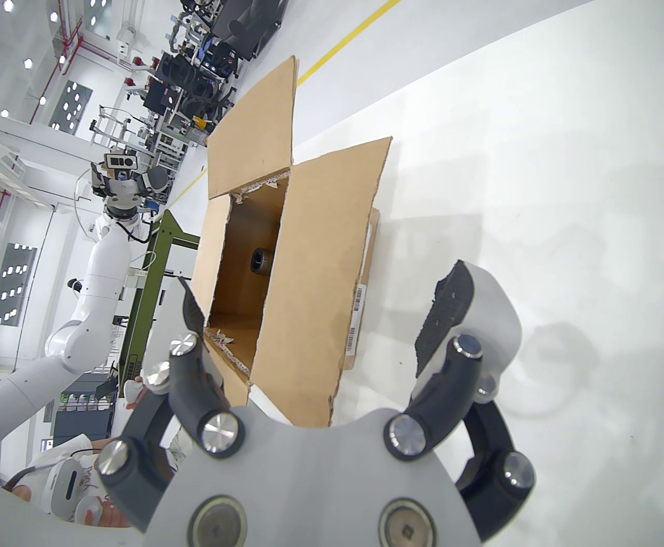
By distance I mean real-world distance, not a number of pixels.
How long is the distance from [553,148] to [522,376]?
21.4 centimetres

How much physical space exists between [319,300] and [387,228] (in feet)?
0.677

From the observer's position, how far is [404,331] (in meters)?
0.304

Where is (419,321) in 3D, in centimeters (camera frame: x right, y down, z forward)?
(11.5, 7.0, 29.2)

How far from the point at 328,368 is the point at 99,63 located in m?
8.453

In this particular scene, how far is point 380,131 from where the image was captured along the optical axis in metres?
0.394

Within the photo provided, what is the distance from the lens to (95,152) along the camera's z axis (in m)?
4.844

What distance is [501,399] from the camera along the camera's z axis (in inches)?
8.44

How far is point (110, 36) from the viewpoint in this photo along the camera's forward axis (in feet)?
16.072

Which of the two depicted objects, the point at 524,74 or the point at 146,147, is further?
the point at 146,147

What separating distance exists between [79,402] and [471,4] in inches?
260.39

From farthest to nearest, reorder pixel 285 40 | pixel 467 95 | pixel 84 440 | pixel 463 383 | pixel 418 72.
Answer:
1. pixel 285 40
2. pixel 418 72
3. pixel 84 440
4. pixel 467 95
5. pixel 463 383

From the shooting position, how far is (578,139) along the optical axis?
19.9cm

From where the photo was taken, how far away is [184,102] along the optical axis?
3.859 m

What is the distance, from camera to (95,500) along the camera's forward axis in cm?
52.0

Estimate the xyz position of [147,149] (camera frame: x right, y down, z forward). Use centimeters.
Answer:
(-368.3, -239.0, 501.3)

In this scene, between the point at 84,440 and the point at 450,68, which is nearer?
the point at 450,68

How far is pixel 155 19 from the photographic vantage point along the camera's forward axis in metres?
4.611

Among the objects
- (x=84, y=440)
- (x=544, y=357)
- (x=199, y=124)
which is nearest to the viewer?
(x=544, y=357)

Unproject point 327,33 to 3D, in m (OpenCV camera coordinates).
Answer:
(0.041, -1.936, 1.959)

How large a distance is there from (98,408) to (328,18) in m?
6.380

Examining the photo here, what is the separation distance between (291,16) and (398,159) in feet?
12.088

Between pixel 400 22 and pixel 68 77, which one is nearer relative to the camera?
pixel 400 22
